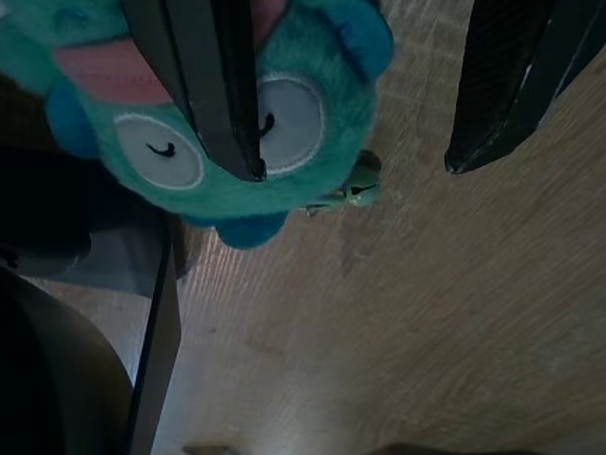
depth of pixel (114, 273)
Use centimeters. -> 23.1 cm
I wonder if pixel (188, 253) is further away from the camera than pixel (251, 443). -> no
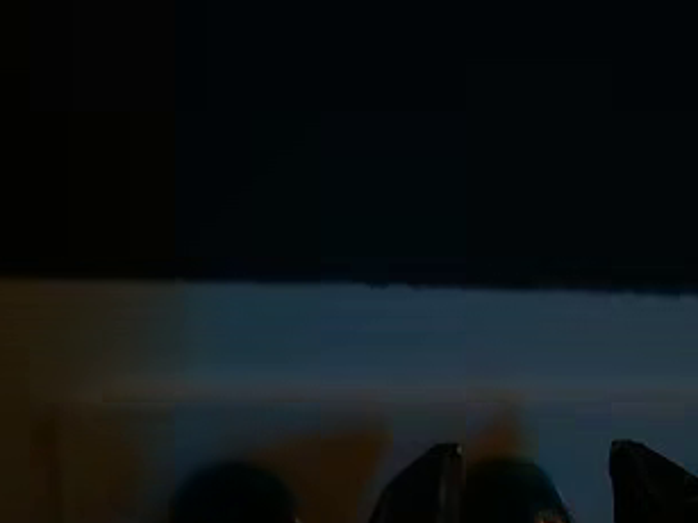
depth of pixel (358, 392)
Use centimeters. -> 12.3 cm
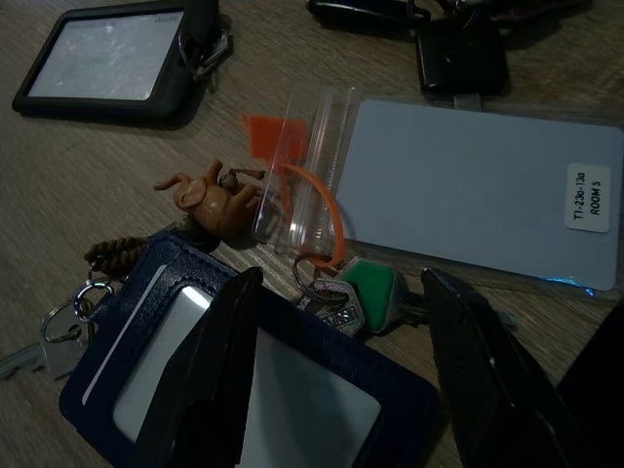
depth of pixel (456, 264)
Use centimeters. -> 11.4 cm
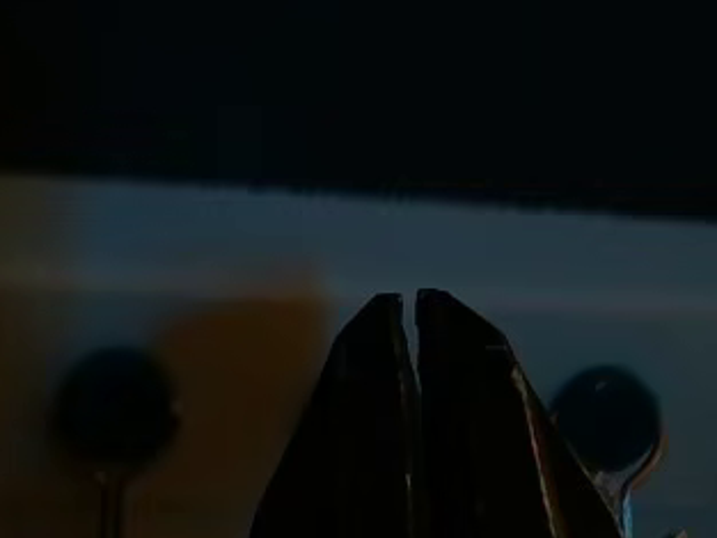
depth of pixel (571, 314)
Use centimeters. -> 15.0 cm
